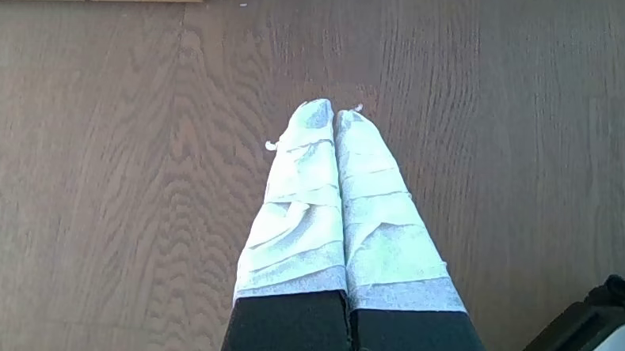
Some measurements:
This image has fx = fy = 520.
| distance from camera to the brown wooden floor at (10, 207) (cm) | 62.8 |
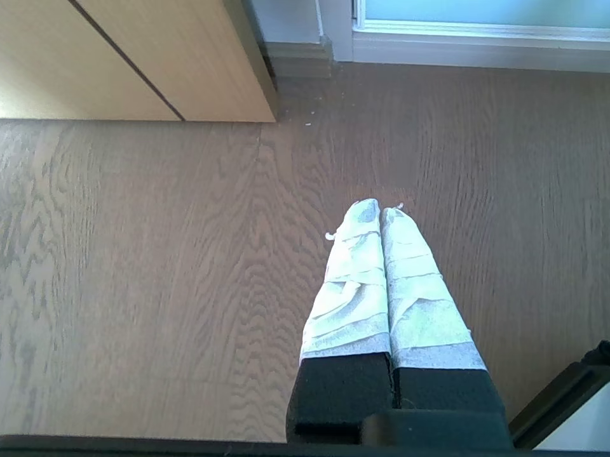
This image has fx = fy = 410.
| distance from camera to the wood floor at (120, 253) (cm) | 68.4 |
